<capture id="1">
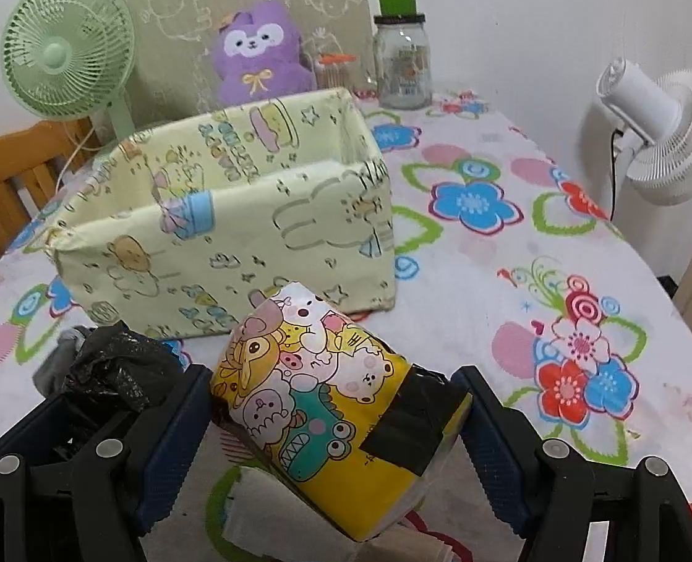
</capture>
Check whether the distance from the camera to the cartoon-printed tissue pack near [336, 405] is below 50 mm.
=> no
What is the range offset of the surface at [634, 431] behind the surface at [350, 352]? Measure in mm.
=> The depth gap between the surface at [350, 352] and the farther surface at [634, 431] is 37 mm.
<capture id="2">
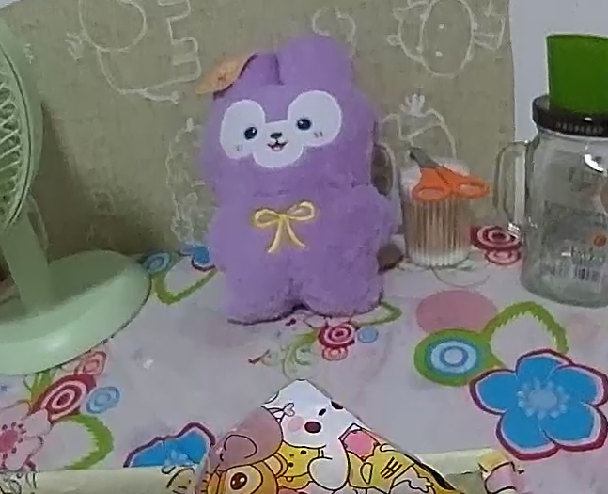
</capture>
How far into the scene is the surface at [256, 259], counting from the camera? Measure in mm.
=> The camera depth at the surface at [256, 259] is 404 mm.
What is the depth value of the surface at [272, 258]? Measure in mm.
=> The camera is separated from the surface at [272, 258] by 400 mm.
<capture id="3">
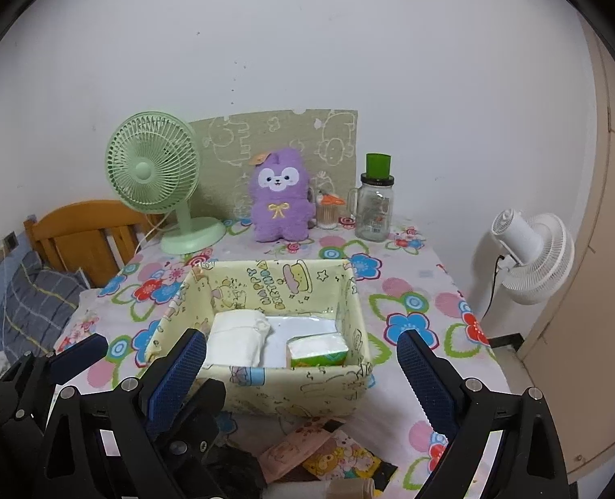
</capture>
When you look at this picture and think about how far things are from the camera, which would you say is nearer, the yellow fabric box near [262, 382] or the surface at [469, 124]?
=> Between the yellow fabric box near [262, 382] and the surface at [469, 124], the one that comes first in depth is the yellow fabric box near [262, 382].
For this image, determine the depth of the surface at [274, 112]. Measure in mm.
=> The range from the camera to the surface at [274, 112] is 532 mm.
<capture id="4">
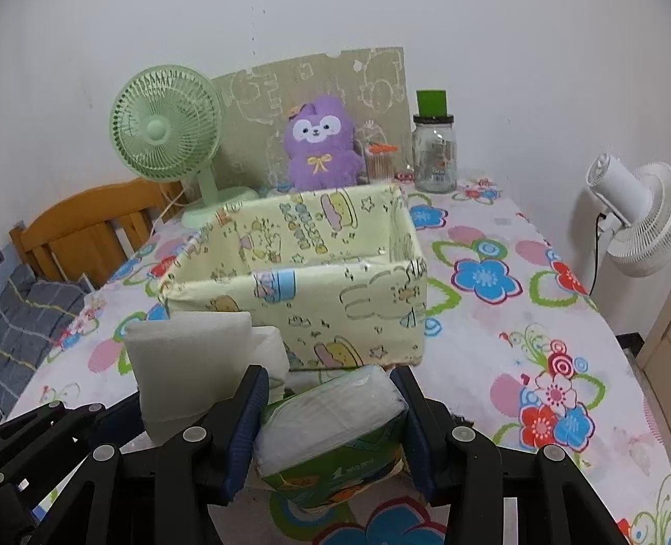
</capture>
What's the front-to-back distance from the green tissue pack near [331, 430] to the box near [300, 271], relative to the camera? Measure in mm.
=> The box near [300, 271] is farther from the camera than the green tissue pack near [331, 430] by 110 mm.
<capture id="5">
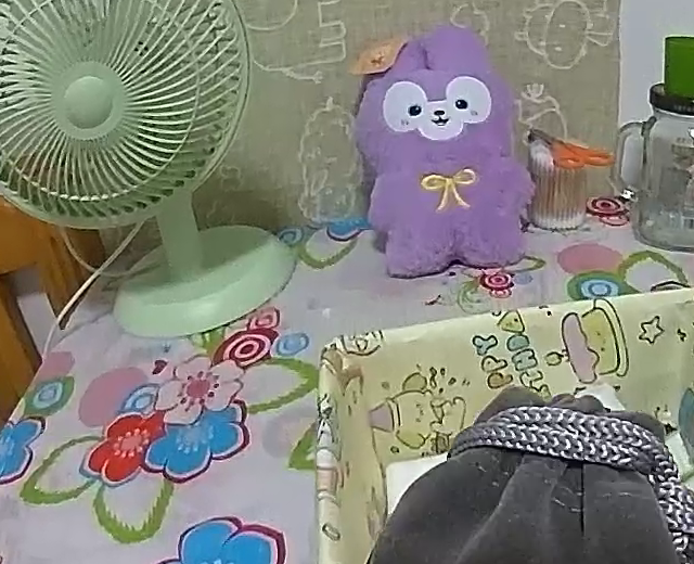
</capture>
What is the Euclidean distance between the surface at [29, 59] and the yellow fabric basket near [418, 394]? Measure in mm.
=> In the real scene, the surface at [29, 59] and the yellow fabric basket near [418, 394] are separated by 335 mm, point to point.
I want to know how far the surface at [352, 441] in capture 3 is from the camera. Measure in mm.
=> Measured from the camera, the surface at [352, 441] in capture 3 is 172 mm away.
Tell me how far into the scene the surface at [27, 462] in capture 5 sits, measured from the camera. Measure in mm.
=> The camera sees the surface at [27, 462] in capture 5 at a depth of 435 mm.
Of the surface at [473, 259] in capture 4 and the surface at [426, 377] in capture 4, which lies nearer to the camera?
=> Of the surface at [473, 259] in capture 4 and the surface at [426, 377] in capture 4, the shallower in depth is the surface at [426, 377] in capture 4.
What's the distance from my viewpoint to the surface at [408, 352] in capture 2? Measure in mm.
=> The distance from the camera to the surface at [408, 352] in capture 2 is 367 mm.
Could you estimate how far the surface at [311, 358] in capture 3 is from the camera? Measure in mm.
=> The surface at [311, 358] in capture 3 appears at a camera distance of 198 mm.
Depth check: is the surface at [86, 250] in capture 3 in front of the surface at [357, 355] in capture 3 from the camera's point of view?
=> no
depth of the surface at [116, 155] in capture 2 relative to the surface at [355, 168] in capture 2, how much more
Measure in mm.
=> The depth of the surface at [116, 155] in capture 2 exceeds that of the surface at [355, 168] in capture 2 by 126 mm.
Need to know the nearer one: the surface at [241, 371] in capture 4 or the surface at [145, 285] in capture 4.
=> Between the surface at [241, 371] in capture 4 and the surface at [145, 285] in capture 4, the one closer to the camera is the surface at [241, 371] in capture 4.
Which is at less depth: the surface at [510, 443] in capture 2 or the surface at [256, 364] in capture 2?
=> When the surface at [510, 443] in capture 2 and the surface at [256, 364] in capture 2 are compared by distance to the camera, the closer is the surface at [510, 443] in capture 2.
